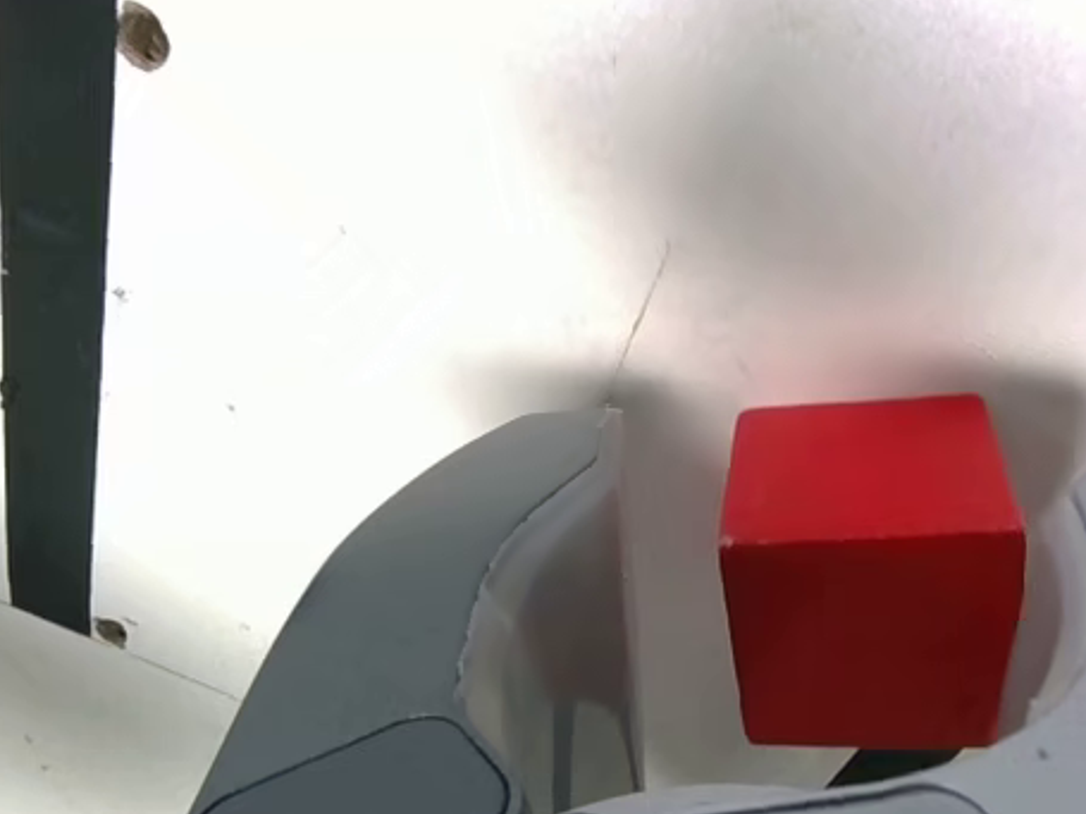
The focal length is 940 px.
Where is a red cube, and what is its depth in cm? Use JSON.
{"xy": [872, 528], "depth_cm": 12.6}
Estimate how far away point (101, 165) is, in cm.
15.5
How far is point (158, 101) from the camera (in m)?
0.15
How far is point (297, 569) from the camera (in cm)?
19.8
